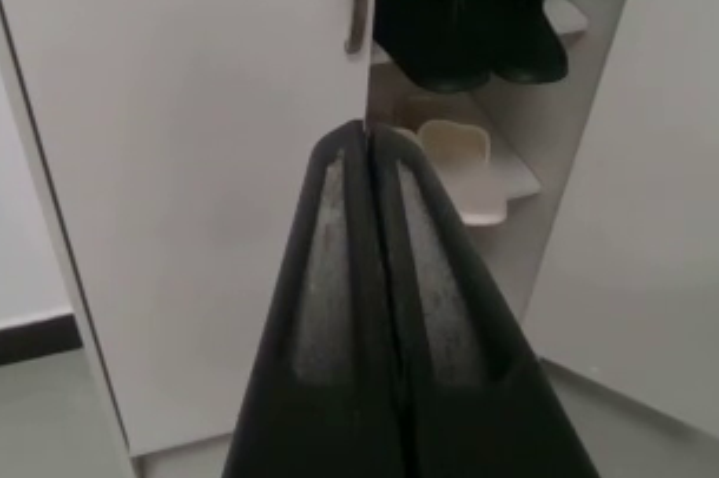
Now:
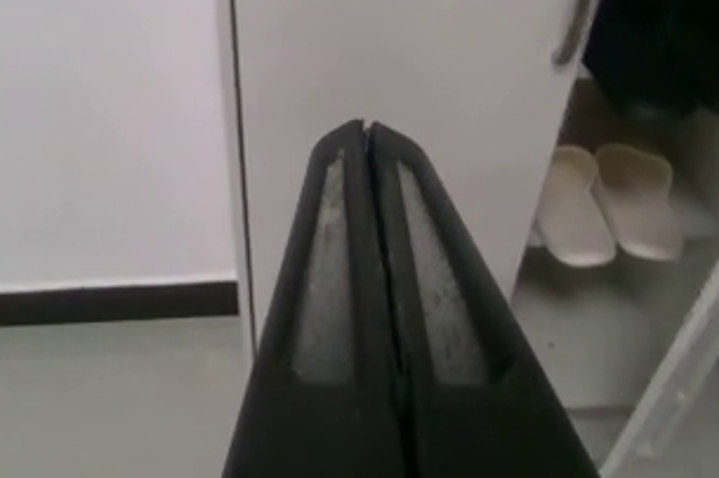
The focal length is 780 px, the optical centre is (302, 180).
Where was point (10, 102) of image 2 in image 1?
out of view
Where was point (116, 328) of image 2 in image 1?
out of view
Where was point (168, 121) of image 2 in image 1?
out of view
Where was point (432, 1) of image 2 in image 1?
[214, 5]
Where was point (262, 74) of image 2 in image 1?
[53, 99]
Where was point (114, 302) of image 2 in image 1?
out of view
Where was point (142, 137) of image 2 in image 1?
out of view
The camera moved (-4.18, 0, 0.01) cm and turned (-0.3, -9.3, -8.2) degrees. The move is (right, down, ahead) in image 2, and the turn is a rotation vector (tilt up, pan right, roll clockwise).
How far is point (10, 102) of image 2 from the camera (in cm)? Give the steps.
In image 1: out of view, so can't triangulate
Depth by eye ≈ 85.9 cm
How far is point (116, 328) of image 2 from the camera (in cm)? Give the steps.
In image 1: out of view, so can't triangulate
Depth by eye ≈ 110.0 cm
